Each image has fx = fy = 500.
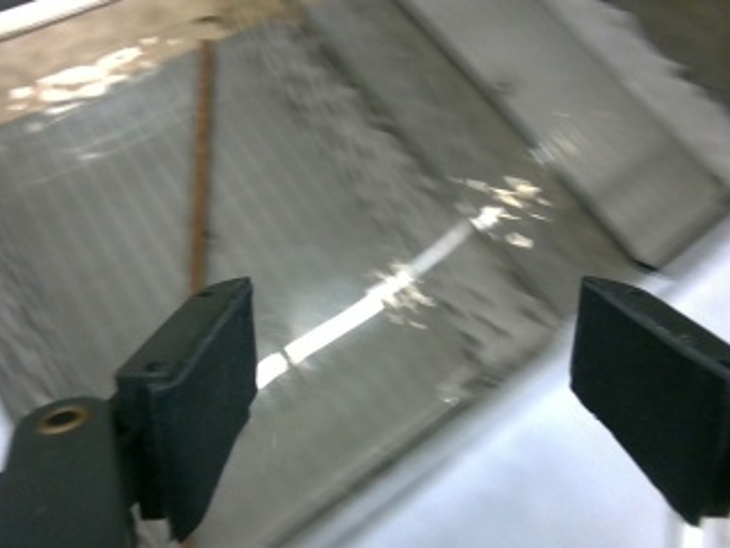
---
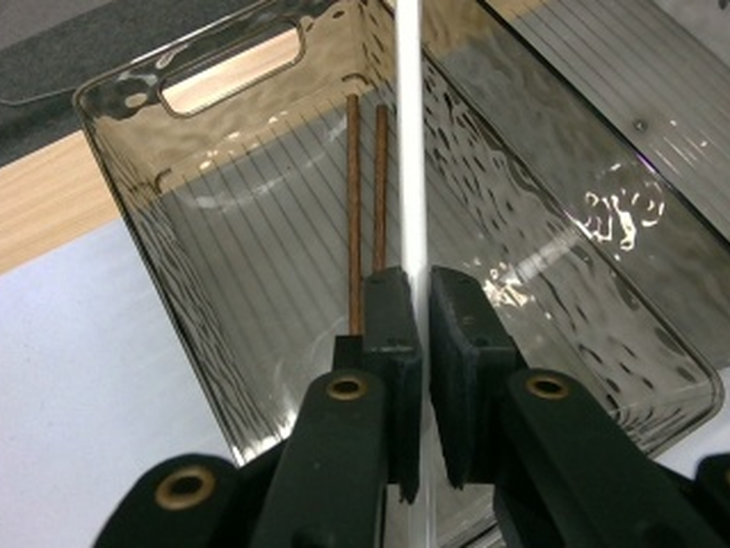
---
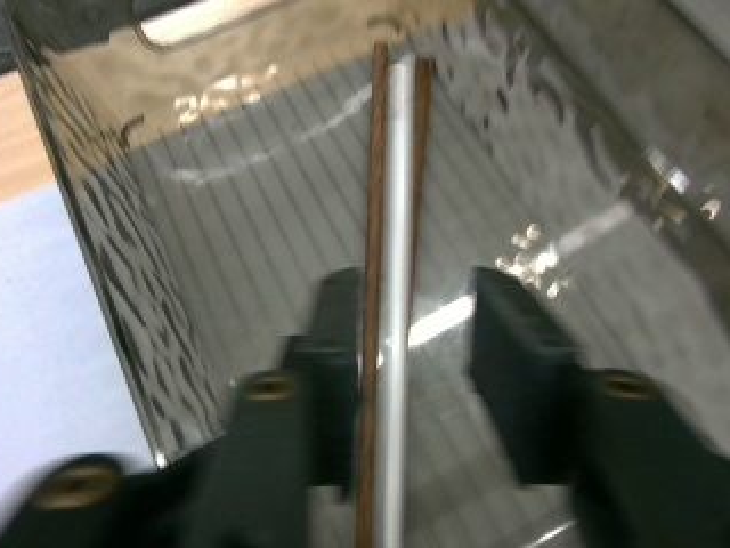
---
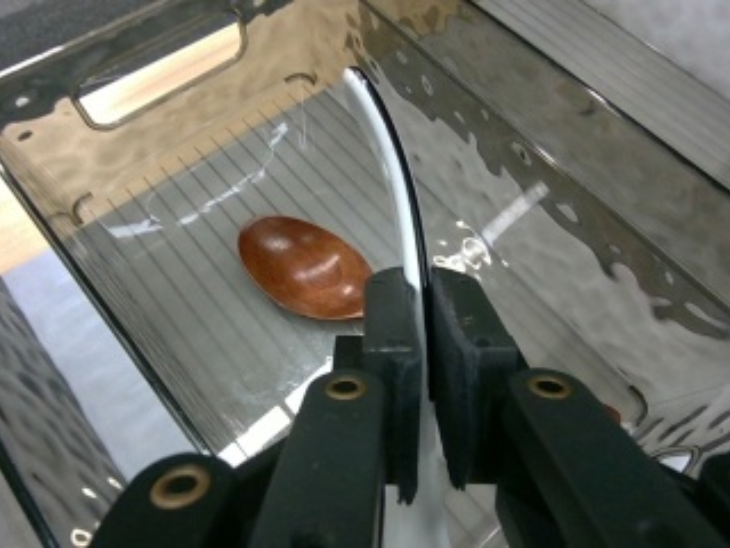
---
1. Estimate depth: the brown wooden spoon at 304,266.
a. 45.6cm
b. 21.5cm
b. 21.5cm
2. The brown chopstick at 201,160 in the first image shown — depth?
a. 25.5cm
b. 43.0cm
a. 25.5cm
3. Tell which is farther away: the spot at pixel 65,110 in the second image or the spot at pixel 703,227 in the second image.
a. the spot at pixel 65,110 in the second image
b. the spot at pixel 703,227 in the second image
a. the spot at pixel 65,110 in the second image
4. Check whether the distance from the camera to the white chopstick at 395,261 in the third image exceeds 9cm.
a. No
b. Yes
b. Yes
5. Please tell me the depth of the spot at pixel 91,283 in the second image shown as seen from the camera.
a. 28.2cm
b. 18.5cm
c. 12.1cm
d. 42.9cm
a. 28.2cm
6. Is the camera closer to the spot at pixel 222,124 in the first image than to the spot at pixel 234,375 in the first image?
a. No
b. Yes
a. No
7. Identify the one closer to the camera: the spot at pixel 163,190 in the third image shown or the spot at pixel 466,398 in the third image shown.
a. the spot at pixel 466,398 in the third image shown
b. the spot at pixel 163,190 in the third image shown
a. the spot at pixel 466,398 in the third image shown
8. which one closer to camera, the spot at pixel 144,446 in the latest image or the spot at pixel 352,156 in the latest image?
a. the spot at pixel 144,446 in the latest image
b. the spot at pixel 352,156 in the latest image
a. the spot at pixel 144,446 in the latest image
